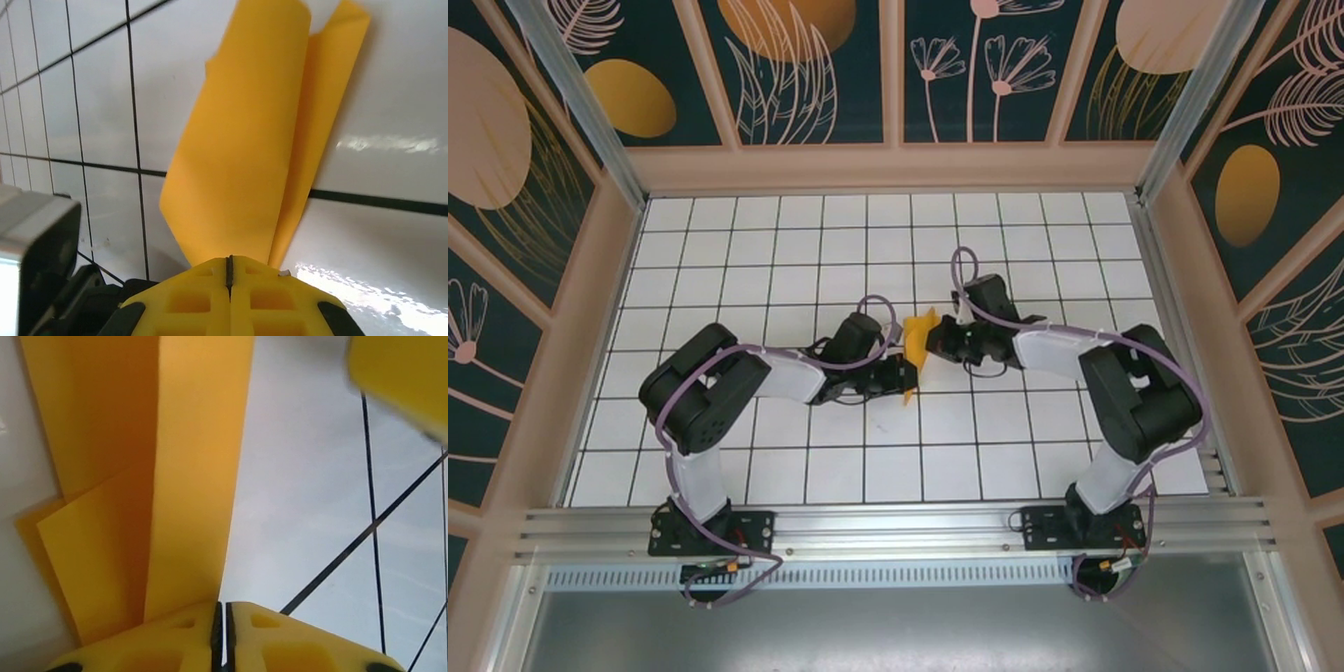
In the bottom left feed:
Determine the lateral and vertical displacement of the end effector required to align it with the paper @ x=162, y=410 in the gripper's own frame. Reply in plain English.
1.1 cm to the left and 5.0 cm up to line up with the paper @ x=162, y=410.
How far off is the paper @ x=162, y=410 from whoever took this picture? Reply in plain English.
Its depth is about 7.1 cm.
